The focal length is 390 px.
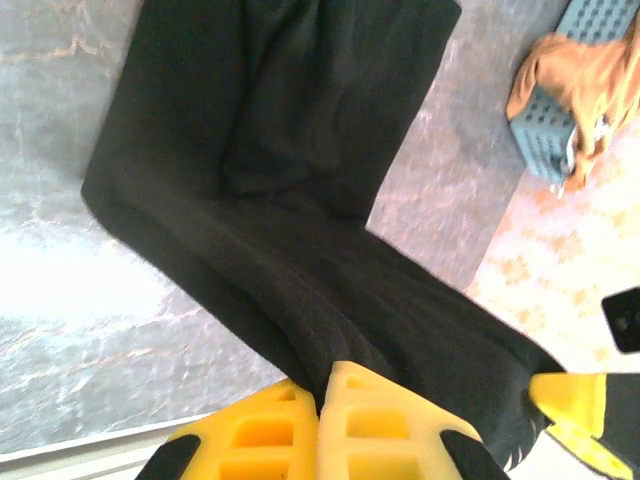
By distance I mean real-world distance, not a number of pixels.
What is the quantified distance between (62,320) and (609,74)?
0.604 m

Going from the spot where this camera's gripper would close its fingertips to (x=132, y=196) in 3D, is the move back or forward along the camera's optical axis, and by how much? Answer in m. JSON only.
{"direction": "forward", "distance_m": 0.119}

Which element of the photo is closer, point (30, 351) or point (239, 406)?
point (239, 406)

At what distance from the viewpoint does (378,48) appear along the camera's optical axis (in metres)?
0.313

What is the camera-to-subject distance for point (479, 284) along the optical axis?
72.1 centimetres

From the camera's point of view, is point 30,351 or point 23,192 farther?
point 30,351

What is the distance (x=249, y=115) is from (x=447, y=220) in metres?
0.358

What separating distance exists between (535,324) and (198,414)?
1.947 feet

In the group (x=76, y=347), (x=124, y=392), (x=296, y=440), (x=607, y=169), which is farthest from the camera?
(x=607, y=169)

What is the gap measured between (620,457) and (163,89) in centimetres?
31.2

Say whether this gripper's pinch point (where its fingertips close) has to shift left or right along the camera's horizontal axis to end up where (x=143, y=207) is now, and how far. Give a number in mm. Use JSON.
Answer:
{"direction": "left", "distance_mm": 93}

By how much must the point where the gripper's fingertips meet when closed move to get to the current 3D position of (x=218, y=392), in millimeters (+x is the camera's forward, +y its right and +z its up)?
(255, -87, -100)

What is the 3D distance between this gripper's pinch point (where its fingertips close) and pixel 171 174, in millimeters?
182

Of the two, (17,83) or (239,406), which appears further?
(17,83)

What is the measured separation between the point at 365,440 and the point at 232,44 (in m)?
0.237

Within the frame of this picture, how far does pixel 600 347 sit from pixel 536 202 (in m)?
0.263

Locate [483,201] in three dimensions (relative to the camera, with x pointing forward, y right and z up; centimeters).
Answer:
(59.1, 25.4, 6.0)

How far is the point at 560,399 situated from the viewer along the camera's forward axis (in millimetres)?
221

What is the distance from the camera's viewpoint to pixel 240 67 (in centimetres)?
24.4

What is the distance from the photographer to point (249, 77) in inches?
9.87

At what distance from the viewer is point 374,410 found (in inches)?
2.79

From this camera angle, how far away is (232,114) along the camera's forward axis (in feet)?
0.829

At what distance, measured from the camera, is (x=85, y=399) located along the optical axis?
0.260 m

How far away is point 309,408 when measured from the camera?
7.2cm

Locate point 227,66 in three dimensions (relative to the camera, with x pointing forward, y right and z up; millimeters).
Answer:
(238, -53, 106)

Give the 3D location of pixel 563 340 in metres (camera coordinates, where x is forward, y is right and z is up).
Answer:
(0.651, 0.415, -0.166)

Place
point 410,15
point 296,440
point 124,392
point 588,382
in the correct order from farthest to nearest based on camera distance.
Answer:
point 410,15
point 124,392
point 588,382
point 296,440
